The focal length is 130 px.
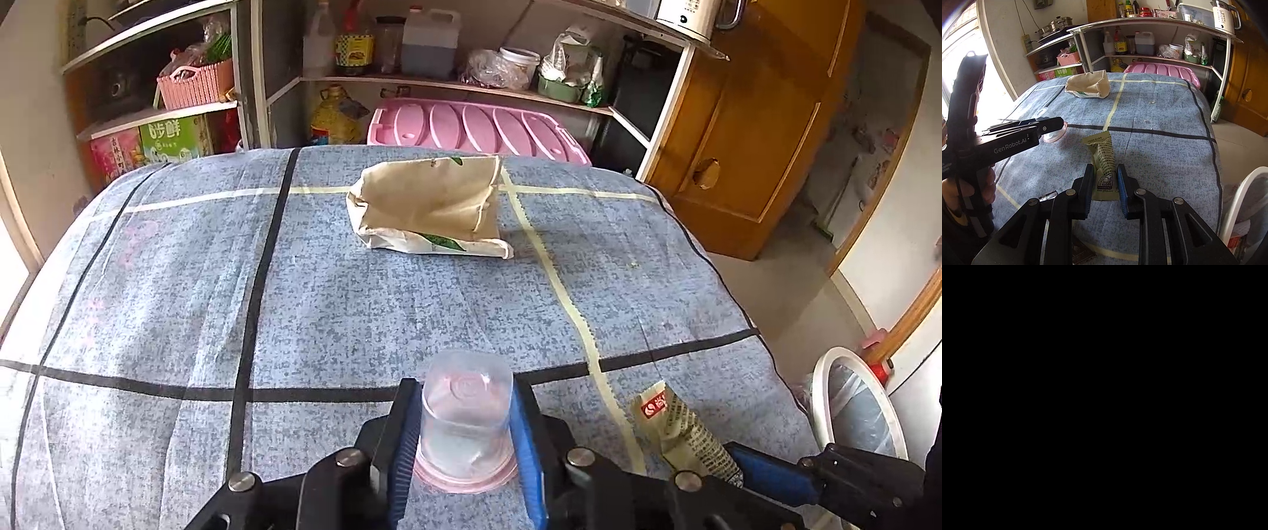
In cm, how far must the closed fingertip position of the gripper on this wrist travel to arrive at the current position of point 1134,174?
3.3

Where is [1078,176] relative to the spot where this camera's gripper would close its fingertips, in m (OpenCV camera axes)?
(-0.033, 0.011, 0.015)

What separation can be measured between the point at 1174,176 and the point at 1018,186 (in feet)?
0.70

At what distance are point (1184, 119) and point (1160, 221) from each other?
164 mm

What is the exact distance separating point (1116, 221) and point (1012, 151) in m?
0.11

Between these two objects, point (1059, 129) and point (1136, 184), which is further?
point (1059, 129)

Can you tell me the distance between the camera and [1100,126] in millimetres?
192

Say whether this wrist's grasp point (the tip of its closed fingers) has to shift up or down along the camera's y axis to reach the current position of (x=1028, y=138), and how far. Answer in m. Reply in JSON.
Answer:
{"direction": "up", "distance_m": 0.035}

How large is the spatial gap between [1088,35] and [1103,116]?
948mm

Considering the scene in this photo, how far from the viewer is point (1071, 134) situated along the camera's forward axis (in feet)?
0.64

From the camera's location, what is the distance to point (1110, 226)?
0.10 metres

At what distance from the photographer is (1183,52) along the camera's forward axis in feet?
2.28

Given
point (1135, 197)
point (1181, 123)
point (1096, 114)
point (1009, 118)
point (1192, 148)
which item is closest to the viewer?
point (1135, 197)

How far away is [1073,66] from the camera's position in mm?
1021

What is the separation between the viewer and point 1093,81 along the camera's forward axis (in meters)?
0.24

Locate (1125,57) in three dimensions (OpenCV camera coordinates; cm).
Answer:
(20.3, -76.4, 100.9)

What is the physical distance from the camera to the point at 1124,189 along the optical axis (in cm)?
8.2

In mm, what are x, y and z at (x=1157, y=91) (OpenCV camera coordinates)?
(108, -91, 226)

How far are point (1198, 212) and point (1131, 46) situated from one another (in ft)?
3.87

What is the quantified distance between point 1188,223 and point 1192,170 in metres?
0.09

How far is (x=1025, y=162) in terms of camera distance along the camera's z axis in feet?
0.57

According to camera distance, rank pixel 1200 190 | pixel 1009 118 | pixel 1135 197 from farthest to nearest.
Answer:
pixel 1009 118 → pixel 1200 190 → pixel 1135 197

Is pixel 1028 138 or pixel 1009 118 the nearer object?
pixel 1028 138

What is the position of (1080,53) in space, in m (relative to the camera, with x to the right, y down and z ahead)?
(-0.177, -0.623, 0.781)

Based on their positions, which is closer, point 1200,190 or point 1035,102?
point 1200,190

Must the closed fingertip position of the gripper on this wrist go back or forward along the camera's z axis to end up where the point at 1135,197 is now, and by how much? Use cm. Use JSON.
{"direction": "back", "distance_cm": 5.5}

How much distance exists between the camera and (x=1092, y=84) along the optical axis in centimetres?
24.7
